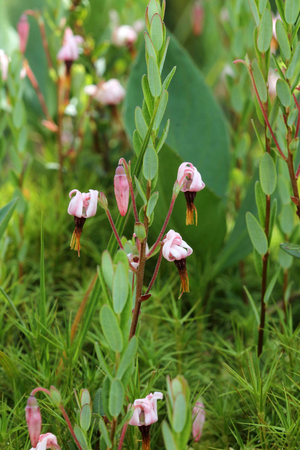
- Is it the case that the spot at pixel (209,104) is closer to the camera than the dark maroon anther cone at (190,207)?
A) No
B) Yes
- A)
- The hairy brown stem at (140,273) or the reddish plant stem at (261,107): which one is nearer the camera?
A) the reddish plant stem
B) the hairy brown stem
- B)
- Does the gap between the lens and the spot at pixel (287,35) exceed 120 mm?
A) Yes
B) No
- A)
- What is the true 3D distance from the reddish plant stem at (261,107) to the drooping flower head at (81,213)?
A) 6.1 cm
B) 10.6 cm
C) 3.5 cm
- A)
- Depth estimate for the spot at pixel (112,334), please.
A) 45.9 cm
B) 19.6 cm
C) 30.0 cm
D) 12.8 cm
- D)
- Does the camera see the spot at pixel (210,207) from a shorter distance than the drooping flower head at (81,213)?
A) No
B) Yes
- A)
